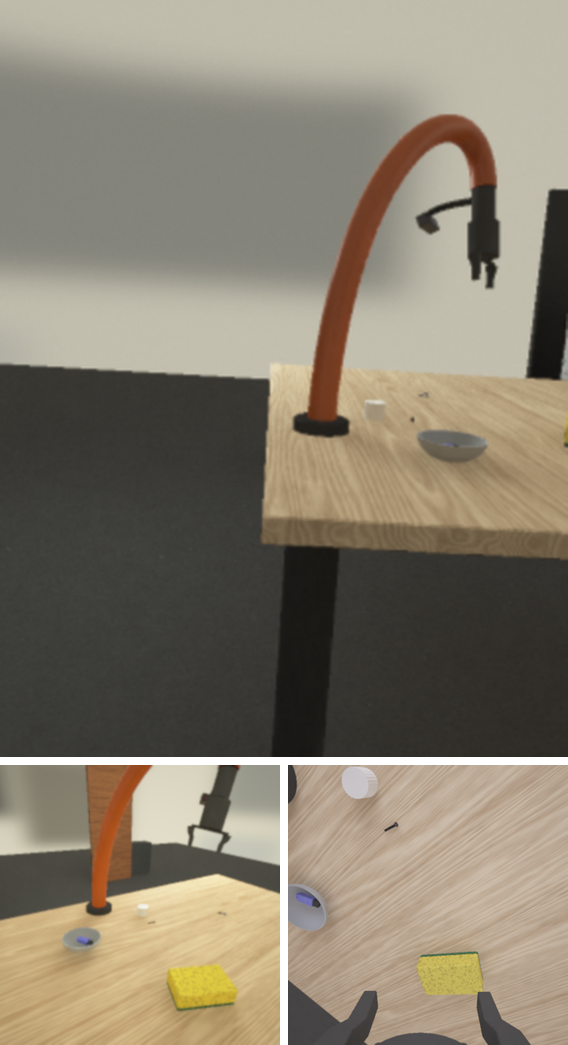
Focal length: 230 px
Where along the depth axis is the plug at (308, 899), counting from the camera? Answer in inches. Roughly is fine. Say it as you would aloud.
=> seventeen inches
What is the distance between the camera and the bolt at (391, 827)? Answer in inches. Roughly is fine. Say it as you would aloud.
=> fourteen inches
need distance the sponge at (450, 973) to the plug at (308, 899)
Answer in inches. Roughly is fine. Say it as you would aloud.
=> eleven inches
How far does the cap at (359, 783) sit from the bolt at (391, 827)? Answer in inches. Roughly is fine. Say it as you would aloud.
=> three inches
I'm trying to figure out if the cap at (359, 783) or the sponge at (450, 973) is closer to the camera. Which?
=> the cap
Estimate, in the real 3D scene, the distance from the bowl at (300, 910) to the spot at pixel (478, 973). Answer in inches. Roughly is fine. Say it as you would aloud.
=> fourteen inches
